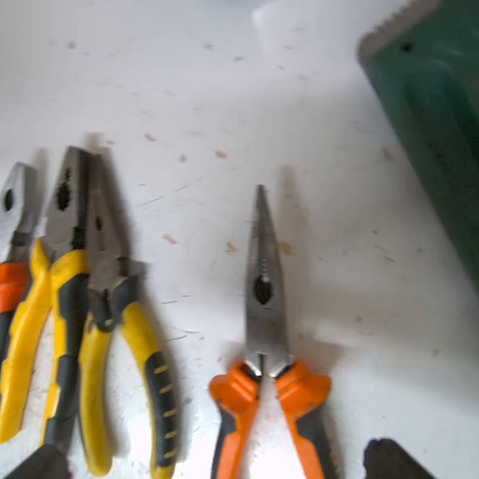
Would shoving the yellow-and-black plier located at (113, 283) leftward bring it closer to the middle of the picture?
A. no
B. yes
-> A
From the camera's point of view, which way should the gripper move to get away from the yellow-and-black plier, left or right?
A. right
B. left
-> A
